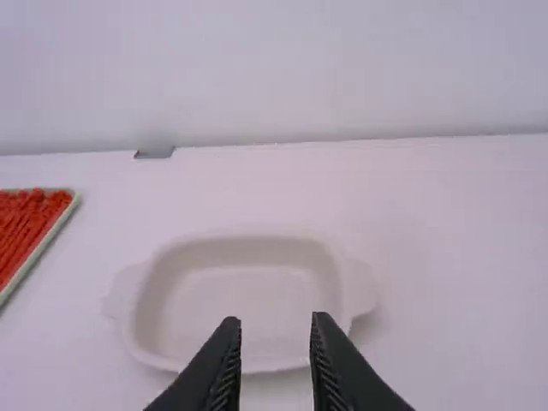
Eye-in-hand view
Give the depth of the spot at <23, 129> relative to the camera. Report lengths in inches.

The range from the camera to the spot at <23, 129> is 23.1in.

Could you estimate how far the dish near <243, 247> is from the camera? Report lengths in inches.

The dish near <243, 247> has a depth from the camera of 14.2in.

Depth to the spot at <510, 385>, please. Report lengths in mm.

The spot at <510, 385> lies at roughly 264mm from the camera.

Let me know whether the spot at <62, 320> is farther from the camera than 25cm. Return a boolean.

True

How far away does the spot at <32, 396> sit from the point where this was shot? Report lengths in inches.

Along the camera's viewing axis, the spot at <32, 396> is 11.0in out.

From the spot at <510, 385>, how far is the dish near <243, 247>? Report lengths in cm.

distance from the spot at <510, 385> to the dish near <243, 247> is roughly 26.1cm

